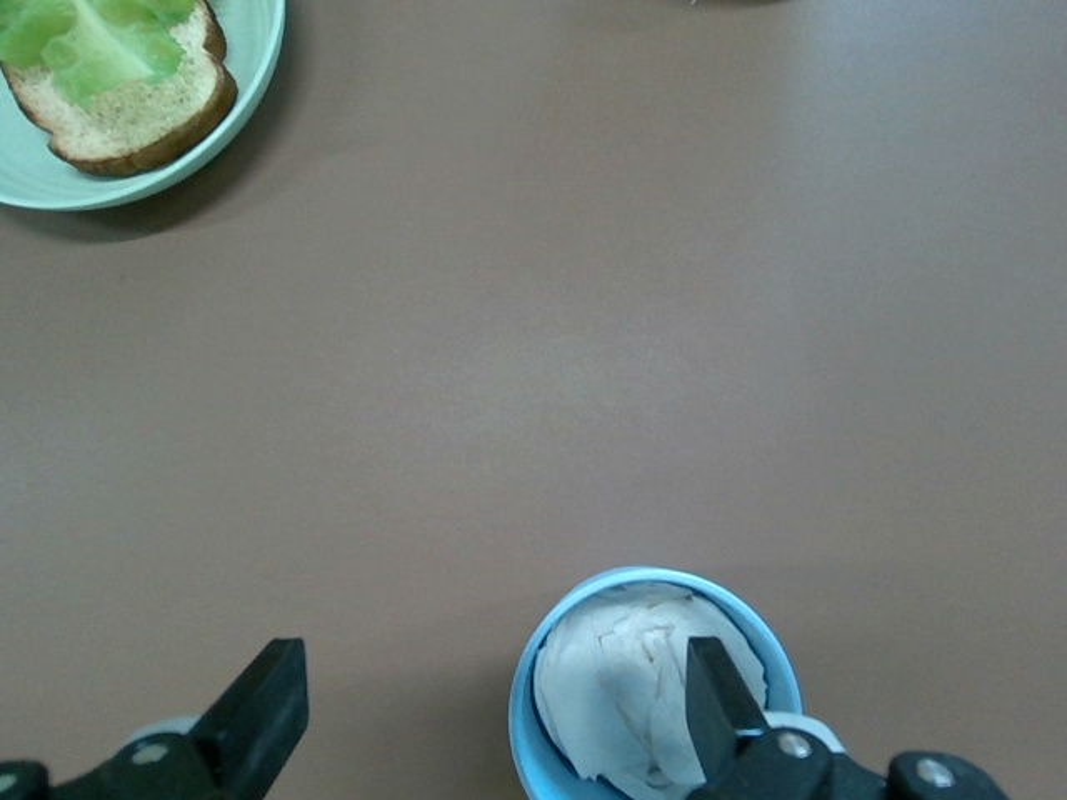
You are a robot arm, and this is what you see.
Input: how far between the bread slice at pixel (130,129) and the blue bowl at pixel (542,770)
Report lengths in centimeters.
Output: 32.5 centimetres or so.
